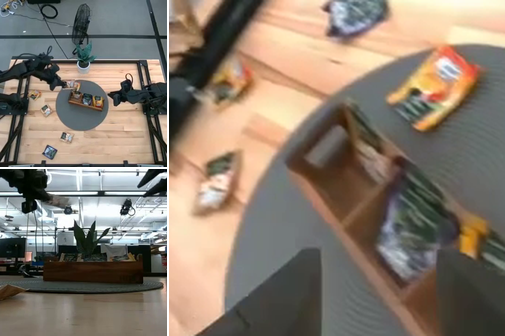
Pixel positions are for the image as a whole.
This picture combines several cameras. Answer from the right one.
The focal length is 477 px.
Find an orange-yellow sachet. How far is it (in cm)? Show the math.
Position in the image: (435, 87)
Edges: (406, 119), (464, 59)
Span in the image = √((464 - 406)² + (119 - 59)²) = 83 px
Physical span ≈ 7.1 cm
Distance from the camera = focal length · physical span / span in the image = 477 · 7.1 / 83 = 40.8 cm
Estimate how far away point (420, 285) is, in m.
0.302
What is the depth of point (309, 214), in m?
0.448
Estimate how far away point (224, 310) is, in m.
0.459
